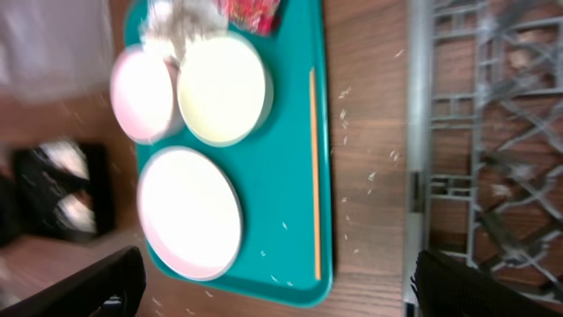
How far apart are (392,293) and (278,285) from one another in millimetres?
140

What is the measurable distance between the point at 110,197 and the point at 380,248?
45.8 centimetres

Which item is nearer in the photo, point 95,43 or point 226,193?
point 226,193

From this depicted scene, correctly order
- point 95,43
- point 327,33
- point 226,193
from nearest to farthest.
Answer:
point 327,33 → point 226,193 → point 95,43

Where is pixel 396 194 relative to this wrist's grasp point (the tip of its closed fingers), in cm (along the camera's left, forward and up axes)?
(-12.1, 19.9, -0.3)

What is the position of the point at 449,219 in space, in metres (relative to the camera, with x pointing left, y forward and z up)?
(-0.160, 0.267, -0.059)

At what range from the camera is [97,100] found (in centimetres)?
50.7

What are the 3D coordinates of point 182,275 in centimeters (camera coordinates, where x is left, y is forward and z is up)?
(14.5, 42.9, -17.8)

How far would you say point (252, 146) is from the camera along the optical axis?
0.365 meters

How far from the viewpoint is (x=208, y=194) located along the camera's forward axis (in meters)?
0.403

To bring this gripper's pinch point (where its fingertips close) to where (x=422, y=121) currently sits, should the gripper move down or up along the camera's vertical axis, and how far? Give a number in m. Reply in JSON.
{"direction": "up", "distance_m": 0.059}

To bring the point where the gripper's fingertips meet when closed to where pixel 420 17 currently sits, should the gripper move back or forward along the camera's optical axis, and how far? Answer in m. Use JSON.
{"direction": "forward", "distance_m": 0.121}

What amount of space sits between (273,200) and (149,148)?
0.744ft

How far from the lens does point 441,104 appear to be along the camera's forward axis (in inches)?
10.17

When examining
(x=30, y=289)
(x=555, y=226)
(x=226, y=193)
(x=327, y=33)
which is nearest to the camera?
(x=555, y=226)

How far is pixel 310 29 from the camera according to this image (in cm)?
31.2

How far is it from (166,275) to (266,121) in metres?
0.318

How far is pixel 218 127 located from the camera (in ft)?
1.070

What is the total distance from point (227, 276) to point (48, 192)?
25.1cm

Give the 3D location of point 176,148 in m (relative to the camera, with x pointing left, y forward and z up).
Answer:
(0.152, 0.422, 0.013)

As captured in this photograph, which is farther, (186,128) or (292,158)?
(186,128)

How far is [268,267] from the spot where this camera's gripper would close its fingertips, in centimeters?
29.9

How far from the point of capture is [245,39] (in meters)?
0.351

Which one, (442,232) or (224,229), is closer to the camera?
(442,232)

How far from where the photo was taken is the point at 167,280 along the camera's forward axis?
0.471 metres

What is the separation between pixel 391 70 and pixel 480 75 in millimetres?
76

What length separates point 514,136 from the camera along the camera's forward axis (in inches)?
9.25
